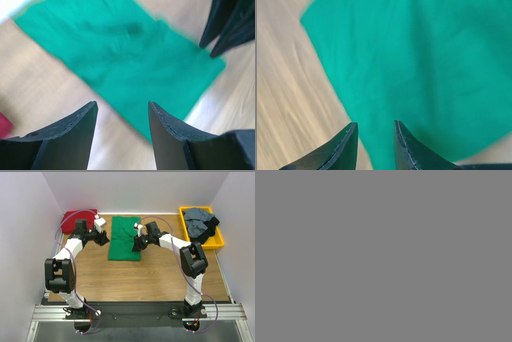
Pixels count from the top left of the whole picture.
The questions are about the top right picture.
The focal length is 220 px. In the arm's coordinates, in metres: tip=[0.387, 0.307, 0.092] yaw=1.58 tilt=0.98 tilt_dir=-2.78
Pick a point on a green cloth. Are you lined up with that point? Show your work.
Green cloth: pixel (442, 57)
Going straight down, the gripper lands at: (408, 118)
Offset right in the picture ≈ 0.032 m
Offset up in the picture ≈ 0.054 m
Picture right, in the arm's axes = (cos(yaw), sin(yaw)) = (cos(1.58), sin(1.58)) = (-0.009, 1.000)
Picture up, in the arm's axes = (-sin(yaw), cos(yaw)) = (-1.000, -0.009)
Move = offset right × picture right + offset up × picture up = 0.032 × (-0.009, 1.000) + 0.054 × (-1.000, -0.009) = (-0.054, 0.032) m
Goal = tip + move = (0.387, 0.307) + (-0.054, 0.032) = (0.333, 0.339) m
Distance to move = √((-0.054)² + 0.032²) = 0.063 m
Lined up (within 0.02 m)? 0.063 ≥ 0.02, so no
